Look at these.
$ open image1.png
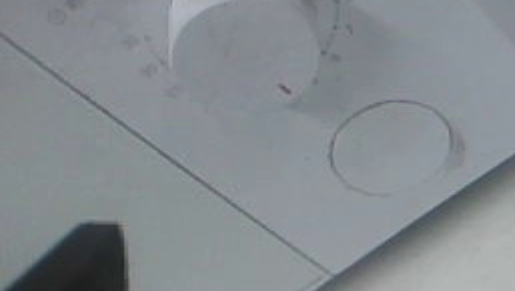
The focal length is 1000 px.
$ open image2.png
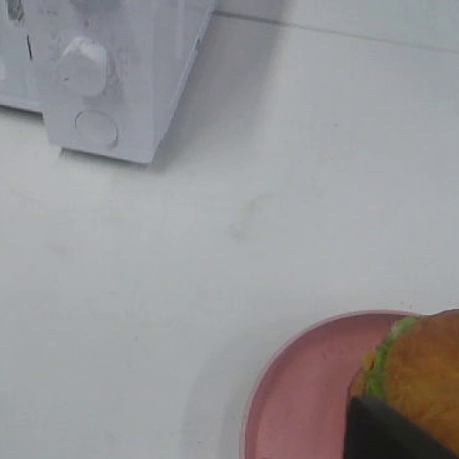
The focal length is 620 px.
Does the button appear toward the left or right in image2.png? Left.
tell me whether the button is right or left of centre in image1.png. Right.
